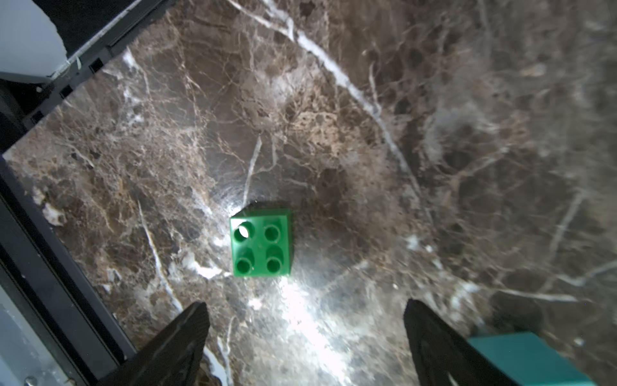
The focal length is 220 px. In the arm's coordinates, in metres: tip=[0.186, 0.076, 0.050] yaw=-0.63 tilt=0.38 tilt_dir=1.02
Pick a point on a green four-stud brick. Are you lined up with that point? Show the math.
Green four-stud brick: pixel (262, 245)
Spot straight below the gripper: (305, 266)
Error right in the picture ≈ -0.022 m
Error up in the picture ≈ 0.020 m
Picture right, in the arm's axes = (cos(yaw), sin(yaw)) = (cos(-0.63), sin(-0.63)) = (0.808, -0.589)
Picture up, in the arm's axes = (-sin(yaw), cos(yaw)) = (0.589, 0.808)
Move = error right × picture right + error up × picture up = -0.022 × (0.808, -0.589) + 0.020 × (0.589, 0.808) = (-0.006, 0.029) m
Goal = tip + move = (0.186, 0.076) + (-0.006, 0.029) = (0.180, 0.105) m
Length of the move = √((-0.006)² + 0.029²) = 0.030 m
Lined up (within 0.02 m)? 0.030 ≥ 0.02, so no
